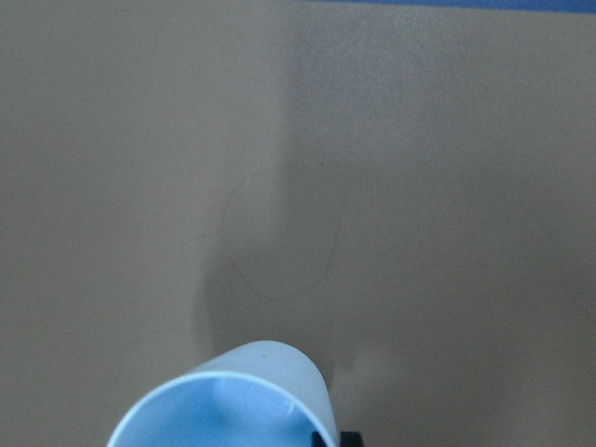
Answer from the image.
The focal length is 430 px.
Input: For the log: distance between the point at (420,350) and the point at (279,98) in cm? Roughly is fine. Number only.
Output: 15
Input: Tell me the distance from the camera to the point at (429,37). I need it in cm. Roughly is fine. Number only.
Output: 22
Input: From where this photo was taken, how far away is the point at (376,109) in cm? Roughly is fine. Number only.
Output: 22
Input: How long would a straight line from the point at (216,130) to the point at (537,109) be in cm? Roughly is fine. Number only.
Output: 17
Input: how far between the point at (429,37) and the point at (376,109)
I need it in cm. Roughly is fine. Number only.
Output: 5
